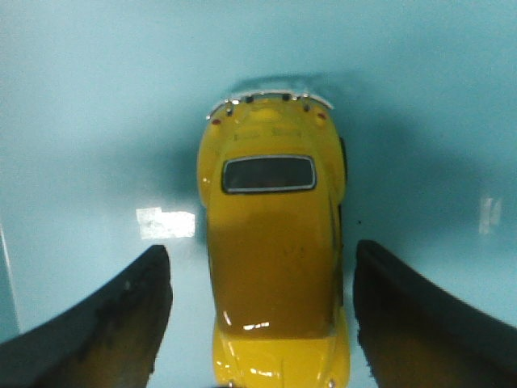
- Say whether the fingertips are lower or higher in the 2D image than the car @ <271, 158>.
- Lower.
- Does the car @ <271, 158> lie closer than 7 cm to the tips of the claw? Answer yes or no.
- Yes.
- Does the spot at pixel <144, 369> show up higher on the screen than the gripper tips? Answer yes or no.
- No.
